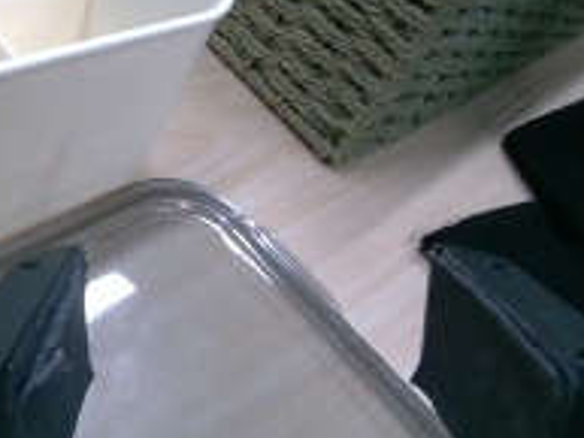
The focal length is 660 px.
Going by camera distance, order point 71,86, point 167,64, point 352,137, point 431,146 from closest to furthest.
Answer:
point 71,86, point 167,64, point 352,137, point 431,146

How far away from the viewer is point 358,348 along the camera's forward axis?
22.4cm

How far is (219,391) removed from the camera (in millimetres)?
194

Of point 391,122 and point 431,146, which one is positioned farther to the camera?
point 431,146

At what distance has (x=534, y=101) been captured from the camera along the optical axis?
393 millimetres

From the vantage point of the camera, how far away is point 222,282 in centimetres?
21.9

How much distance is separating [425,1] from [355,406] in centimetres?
13.4

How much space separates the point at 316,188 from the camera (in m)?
0.270

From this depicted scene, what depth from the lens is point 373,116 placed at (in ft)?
0.857

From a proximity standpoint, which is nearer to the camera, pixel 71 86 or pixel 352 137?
pixel 71 86

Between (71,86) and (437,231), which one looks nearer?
(71,86)

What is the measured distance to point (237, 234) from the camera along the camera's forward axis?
235mm

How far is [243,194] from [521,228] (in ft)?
0.422

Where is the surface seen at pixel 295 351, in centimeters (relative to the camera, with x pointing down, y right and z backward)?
(4.4, 0.0, -21.5)

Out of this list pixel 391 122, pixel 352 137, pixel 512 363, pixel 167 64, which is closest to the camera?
pixel 512 363

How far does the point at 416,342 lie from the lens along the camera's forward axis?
242 millimetres

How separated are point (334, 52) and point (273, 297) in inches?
3.92

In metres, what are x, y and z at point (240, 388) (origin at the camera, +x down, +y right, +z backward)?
(0.052, -0.016, -0.198)

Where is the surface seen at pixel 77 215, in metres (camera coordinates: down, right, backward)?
(-0.001, -0.070, -0.207)

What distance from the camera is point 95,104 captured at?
0.167 metres

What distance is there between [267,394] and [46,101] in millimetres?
109

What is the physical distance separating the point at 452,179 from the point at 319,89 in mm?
83

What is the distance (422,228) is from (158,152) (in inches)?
4.49
